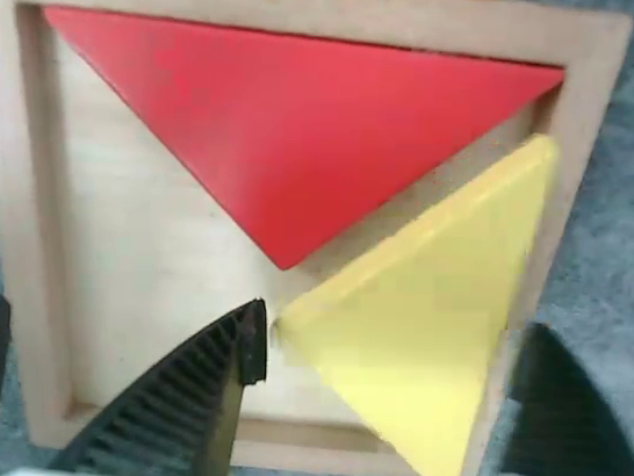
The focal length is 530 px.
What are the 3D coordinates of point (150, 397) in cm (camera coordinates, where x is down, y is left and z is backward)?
(2.8, 2.9, -9.1)

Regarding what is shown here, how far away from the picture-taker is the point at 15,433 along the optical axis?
0.549 feet

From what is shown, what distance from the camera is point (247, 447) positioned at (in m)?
0.16

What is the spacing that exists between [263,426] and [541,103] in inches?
4.63

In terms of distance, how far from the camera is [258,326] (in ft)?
0.38

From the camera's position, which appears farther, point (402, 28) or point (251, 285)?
point (251, 285)

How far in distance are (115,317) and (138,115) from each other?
0.06 meters

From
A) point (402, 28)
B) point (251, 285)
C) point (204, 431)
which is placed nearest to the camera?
point (204, 431)

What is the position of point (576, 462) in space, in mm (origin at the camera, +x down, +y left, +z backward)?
(35, -40, -83)

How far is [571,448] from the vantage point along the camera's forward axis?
3.39 inches

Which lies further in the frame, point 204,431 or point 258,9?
point 258,9

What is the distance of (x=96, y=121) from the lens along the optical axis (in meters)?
0.12

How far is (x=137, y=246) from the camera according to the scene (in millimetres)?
139

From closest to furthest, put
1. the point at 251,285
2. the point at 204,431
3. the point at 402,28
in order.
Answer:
the point at 204,431 → the point at 402,28 → the point at 251,285

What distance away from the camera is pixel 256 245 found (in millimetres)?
138

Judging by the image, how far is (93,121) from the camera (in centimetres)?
12.5

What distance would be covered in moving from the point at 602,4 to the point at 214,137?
0.284 ft

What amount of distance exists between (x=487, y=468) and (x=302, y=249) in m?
0.10

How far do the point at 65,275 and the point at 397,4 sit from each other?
0.358 feet

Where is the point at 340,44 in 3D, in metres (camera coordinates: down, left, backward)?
(-0.041, -0.005, -0.111)

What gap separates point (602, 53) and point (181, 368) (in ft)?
0.34

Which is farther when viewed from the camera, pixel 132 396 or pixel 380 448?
pixel 380 448

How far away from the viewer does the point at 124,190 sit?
132 millimetres
